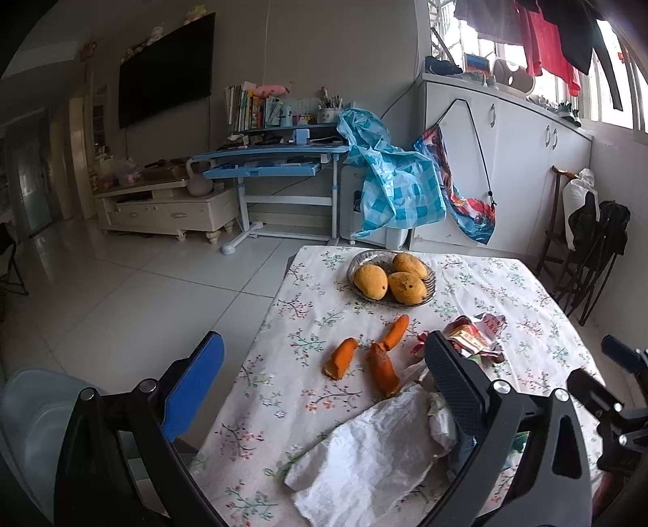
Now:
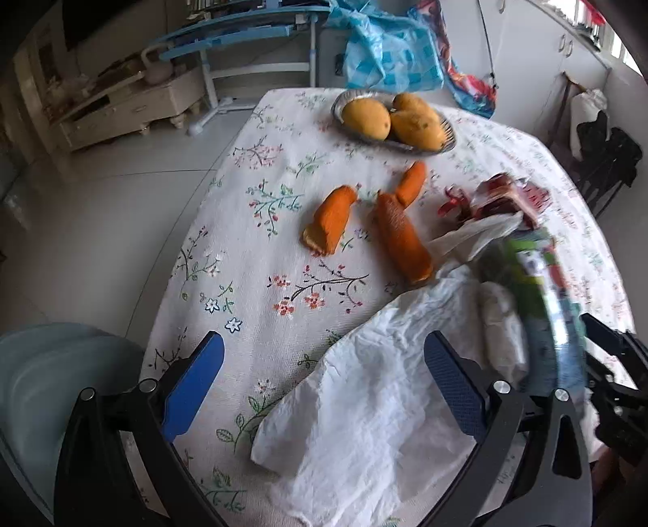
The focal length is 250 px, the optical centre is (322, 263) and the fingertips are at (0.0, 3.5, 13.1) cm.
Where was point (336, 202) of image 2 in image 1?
[345, 348]
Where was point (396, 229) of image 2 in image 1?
[380, 365]
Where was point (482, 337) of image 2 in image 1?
[427, 423]
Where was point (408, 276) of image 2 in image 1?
[385, 391]
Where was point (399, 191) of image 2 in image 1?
[386, 339]
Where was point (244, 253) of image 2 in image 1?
[287, 375]
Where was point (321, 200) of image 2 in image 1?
[336, 346]
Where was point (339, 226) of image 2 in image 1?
[346, 363]
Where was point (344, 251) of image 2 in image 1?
[348, 378]
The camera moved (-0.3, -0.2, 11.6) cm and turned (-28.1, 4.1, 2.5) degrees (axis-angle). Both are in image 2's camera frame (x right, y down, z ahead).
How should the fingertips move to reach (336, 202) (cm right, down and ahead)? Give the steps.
Match in image 1: (345, 348)
Lens distortion: too large to triangulate
Depth by eye ≈ 16.2 cm
Right of the camera = (x - centre x) * depth / focal length = (336 - 322) * 16.2 / 250 = 0.9 cm
Down from the camera = (y - centre y) * depth / focal length = (202 - 263) * 16.2 / 250 = -4.0 cm
Offset = (right, down, depth) - fingertips = (0.9, -4.0, 16.2) - (0.0, 3.5, 13.1) = (0.9, -7.5, 3.1) cm
Is that point where the fingertips would close? no
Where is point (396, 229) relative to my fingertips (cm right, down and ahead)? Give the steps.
Match in image 1: (380, 365)
Lens distortion: too large to triangulate
Depth by eye ≈ 15.5 cm
Right of the camera ≈ 4.8 cm
Down from the camera ≈ -2.2 cm
Offset = (right, down, depth) - fingertips = (4.8, -2.2, 15.5) - (0.0, 3.5, 13.1) = (4.8, -5.7, 2.4) cm
Is that point where the fingertips would close? no
